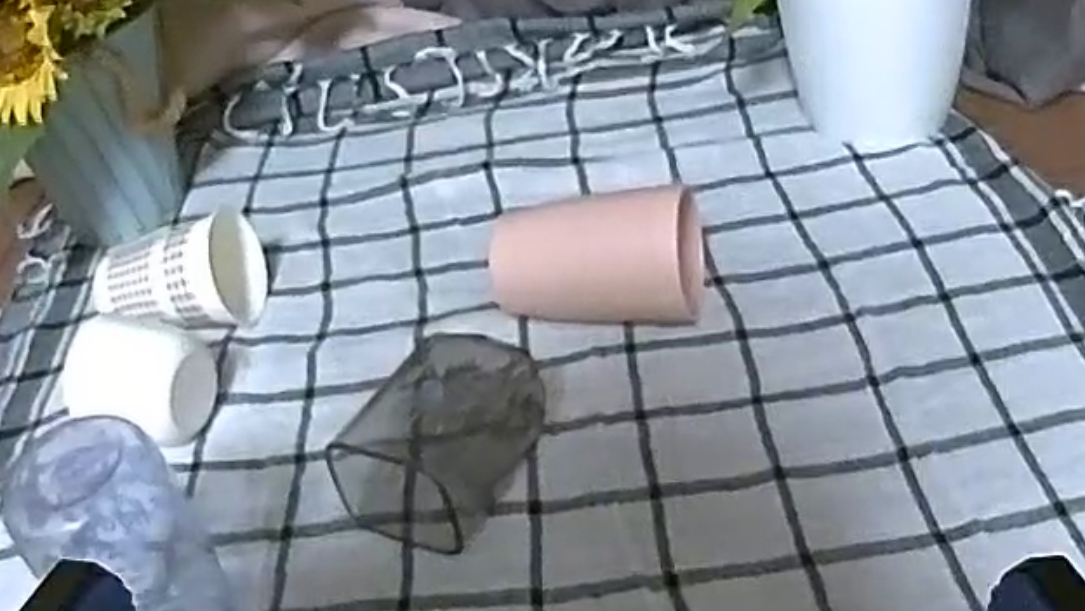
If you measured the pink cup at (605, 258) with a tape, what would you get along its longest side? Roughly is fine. 11 cm.
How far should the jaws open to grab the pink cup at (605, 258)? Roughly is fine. 7 cm.
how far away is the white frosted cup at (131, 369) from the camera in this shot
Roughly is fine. 52 cm.
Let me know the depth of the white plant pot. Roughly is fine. 64 cm.
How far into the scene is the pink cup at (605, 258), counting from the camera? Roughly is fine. 55 cm.
